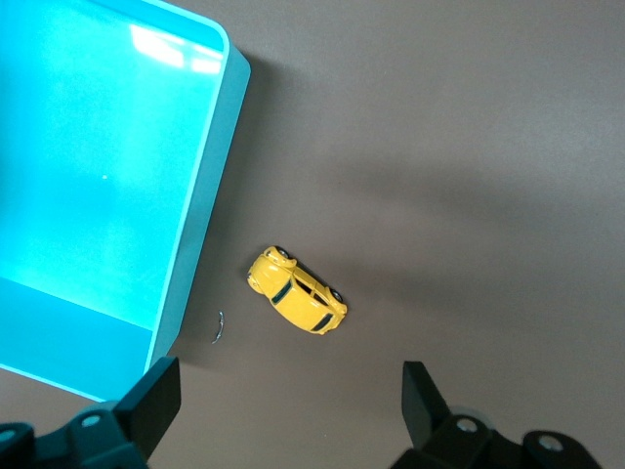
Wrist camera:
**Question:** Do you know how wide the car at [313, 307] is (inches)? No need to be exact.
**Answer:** 2

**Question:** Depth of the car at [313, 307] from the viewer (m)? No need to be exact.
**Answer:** 0.37

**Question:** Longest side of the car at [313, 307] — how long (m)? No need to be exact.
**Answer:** 0.11

